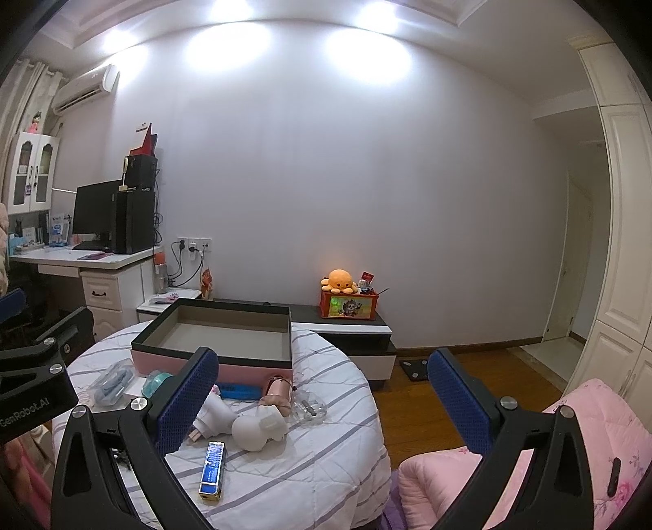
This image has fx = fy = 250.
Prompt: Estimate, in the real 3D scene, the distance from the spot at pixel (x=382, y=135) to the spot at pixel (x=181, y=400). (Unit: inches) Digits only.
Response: 69

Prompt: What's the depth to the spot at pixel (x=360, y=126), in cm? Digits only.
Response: 140

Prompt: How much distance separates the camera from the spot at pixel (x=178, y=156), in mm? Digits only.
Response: 1303

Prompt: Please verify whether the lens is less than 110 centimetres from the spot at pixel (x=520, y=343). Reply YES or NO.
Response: NO

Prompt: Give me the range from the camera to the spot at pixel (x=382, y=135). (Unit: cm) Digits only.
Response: 143

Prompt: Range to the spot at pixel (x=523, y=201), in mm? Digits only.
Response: 1653

